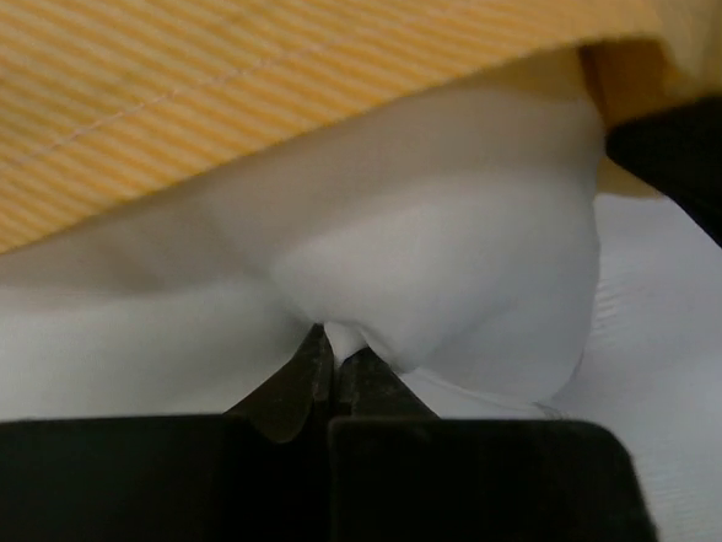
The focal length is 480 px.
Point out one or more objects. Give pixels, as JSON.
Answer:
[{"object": "yellow striped hem", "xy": [276, 65]}]

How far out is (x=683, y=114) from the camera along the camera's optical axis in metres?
0.13

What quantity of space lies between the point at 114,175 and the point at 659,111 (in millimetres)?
137

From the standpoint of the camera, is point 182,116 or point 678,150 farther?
point 678,150

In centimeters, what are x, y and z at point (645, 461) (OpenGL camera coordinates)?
(14.7, -9.9, -24.3)

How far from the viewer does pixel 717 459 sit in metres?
0.24

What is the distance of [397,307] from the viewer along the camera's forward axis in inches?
4.90

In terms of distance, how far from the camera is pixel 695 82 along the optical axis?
0.12 m

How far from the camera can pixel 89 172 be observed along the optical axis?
0.08m

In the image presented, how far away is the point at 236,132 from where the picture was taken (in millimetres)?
78

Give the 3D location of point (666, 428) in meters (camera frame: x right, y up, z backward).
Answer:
(0.159, -0.082, -0.245)

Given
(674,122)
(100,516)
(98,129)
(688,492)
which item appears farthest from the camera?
(688,492)

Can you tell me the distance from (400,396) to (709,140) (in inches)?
4.20

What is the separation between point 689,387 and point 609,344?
4.6cm

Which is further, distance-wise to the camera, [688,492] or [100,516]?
[688,492]

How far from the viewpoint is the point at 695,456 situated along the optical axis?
242mm

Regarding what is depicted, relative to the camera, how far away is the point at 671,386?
0.25 m

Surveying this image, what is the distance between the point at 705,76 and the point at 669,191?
3.4 centimetres
